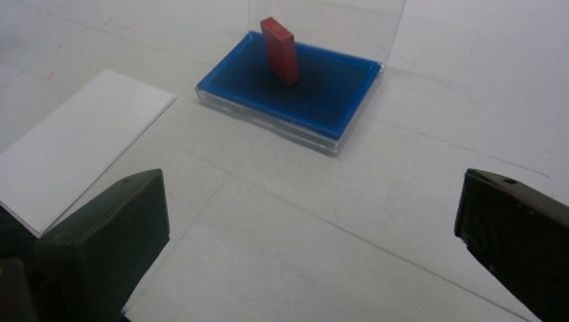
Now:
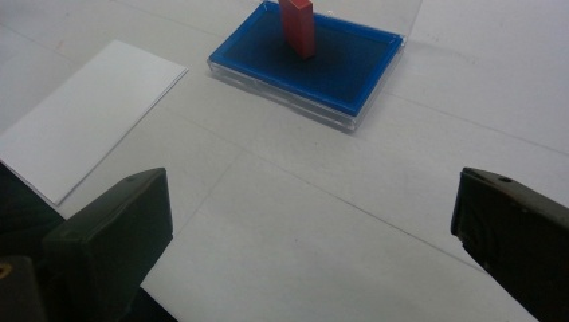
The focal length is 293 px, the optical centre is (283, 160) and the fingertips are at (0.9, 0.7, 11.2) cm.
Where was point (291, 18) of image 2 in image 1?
[274, 48]
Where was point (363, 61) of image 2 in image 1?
[344, 87]
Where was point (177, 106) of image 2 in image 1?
[166, 133]
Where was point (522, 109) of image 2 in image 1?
[496, 130]
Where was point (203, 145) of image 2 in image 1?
[190, 170]
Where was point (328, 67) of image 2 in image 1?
[311, 93]
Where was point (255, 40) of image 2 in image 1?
[241, 69]
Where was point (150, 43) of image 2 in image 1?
[140, 72]
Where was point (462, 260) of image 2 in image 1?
[446, 279]
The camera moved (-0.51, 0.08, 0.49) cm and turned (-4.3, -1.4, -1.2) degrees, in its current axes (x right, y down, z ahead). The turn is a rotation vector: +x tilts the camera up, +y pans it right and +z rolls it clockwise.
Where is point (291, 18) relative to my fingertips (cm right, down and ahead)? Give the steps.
In image 1: (274, 48)
Lens distortion: small
With the camera's turn undone = (274, 48) rotated by (4.3, 1.4, 1.2) degrees = (284, 22)
Disparity in x = 284 − 291 = -7 px, too small to triangulate
Depth ≈ 20.7 cm
Right of the camera = (x − centre x) × depth / focal length = (291 − 283) × 20.7 / 293 = 0.6 cm
Down from the camera = (y − centre y) × depth / focal length = (18 − 160) × 20.7 / 293 = -10.0 cm
From the fingertips = (right, down, depth) − fingertips = (0.6, -10.0, 20.7) − (0.9, 0.7, 11.2) = (-0.3, -10.7, 9.5) cm
Between the fingers? no
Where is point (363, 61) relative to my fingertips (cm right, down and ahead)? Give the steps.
In image 1: (344, 87)
Lens distortion: small
With the camera's turn undone = (344, 87) rotated by (4.3, 1.4, 1.2) degrees = (355, 64)
Disparity in x = 355 − 363 = -8 px, too small to triangulate
Depth ≈ 21.7 cm
Right of the camera = (x − centre x) × depth / focal length = (363 − 283) × 21.7 / 293 = 5.9 cm
Down from the camera = (y − centre y) × depth / focal length = (61 − 160) × 21.7 / 293 = -7.3 cm
From the fingertips = (right, down, depth) − fingertips = (5.9, -7.3, 21.7) − (0.9, 0.7, 11.2) = (5.0, -8.0, 10.5) cm
Between the fingers? no
